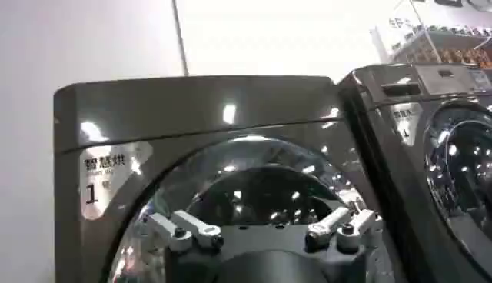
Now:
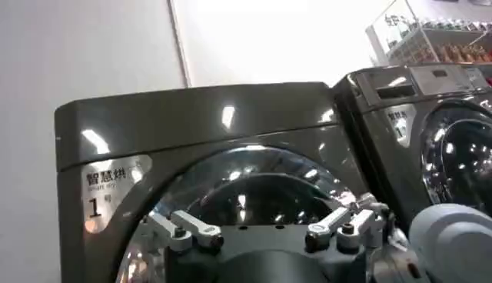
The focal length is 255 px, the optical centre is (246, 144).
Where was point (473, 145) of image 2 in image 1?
[477, 148]
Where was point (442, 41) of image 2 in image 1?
[446, 44]
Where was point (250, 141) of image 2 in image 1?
[253, 133]
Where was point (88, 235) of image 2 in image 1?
[85, 222]
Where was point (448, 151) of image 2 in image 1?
[451, 152]
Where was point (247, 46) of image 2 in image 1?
[250, 43]
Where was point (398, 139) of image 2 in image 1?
[403, 137]
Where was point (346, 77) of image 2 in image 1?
[351, 73]
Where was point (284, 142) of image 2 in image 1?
[286, 135]
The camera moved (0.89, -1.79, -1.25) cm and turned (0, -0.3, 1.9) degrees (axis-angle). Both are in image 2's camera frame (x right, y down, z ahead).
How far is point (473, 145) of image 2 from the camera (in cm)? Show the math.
In image 1: (477, 148)
Lens distortion: small
Without the rotation = (477, 148) rotated by (0, 0.3, -1.9) degrees = (479, 140)
Disparity in x = 479 - 473 = 6 px, too small to triangulate
Depth by eye ≈ 80.3 cm
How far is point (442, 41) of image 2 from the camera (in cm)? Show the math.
In image 1: (446, 44)
Lens distortion: small
Without the rotation = (446, 44) rotated by (0, 0.3, -1.9) degrees = (445, 37)
Disparity in y = 37 - 41 = -4 px, too small to triangulate
Depth by eye ≈ 174.8 cm
